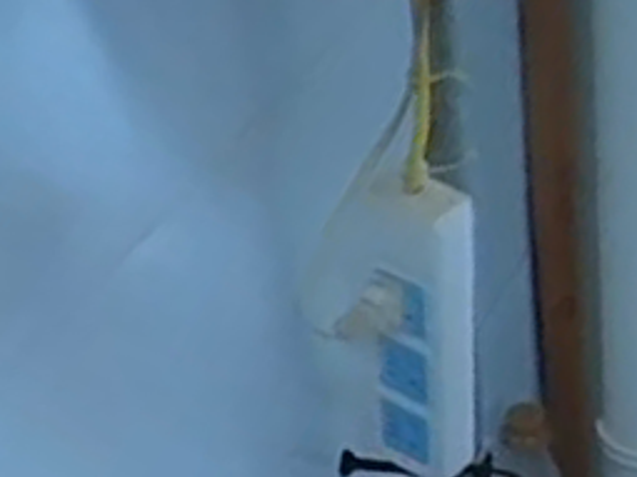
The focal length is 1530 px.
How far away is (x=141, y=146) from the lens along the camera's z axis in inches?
28.60

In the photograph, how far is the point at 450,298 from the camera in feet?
2.558

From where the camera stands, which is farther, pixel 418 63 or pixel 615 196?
pixel 615 196

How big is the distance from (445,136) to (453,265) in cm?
6.5

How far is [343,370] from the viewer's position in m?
0.820

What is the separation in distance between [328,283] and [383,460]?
0.473 feet

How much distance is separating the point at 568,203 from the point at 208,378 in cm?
38.4

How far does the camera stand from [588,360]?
3.720 ft

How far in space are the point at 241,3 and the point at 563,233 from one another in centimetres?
45.1

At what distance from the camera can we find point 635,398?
1.139 m

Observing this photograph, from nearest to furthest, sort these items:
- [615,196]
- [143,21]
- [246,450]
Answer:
[143,21], [246,450], [615,196]

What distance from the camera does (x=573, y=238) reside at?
43.69 inches

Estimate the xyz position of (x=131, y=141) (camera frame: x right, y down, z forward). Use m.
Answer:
(-0.085, -0.044, 0.724)

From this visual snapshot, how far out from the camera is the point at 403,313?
78.3 centimetres

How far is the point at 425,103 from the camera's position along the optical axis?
74.8cm

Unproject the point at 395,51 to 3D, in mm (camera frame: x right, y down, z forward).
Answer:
(38, -90, 744)

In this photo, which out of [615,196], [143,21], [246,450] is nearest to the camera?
[143,21]

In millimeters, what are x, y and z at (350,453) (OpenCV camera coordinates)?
(18, 122, 870)

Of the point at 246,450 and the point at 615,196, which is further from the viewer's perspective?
the point at 615,196

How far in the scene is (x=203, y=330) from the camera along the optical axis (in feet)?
2.598

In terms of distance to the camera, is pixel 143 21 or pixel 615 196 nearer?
pixel 143 21

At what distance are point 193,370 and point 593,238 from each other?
409mm

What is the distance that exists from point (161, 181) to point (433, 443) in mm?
219
